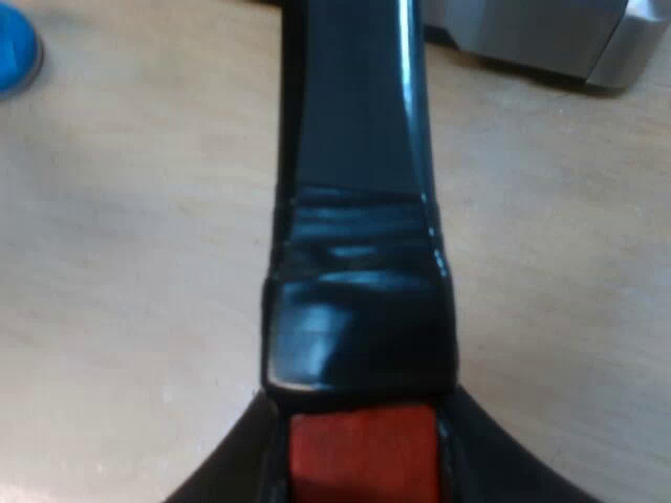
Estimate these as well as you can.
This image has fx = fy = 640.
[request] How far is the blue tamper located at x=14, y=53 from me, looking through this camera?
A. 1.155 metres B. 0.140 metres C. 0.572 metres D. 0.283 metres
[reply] D
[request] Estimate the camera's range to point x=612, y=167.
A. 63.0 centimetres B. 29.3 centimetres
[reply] B
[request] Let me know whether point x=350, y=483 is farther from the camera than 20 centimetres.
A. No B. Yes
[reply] A
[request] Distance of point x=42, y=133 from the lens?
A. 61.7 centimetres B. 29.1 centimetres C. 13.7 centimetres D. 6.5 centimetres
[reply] B
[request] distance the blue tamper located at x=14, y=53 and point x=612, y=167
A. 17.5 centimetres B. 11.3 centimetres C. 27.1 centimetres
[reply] C
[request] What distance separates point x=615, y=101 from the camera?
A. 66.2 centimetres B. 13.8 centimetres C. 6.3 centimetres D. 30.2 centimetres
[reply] D
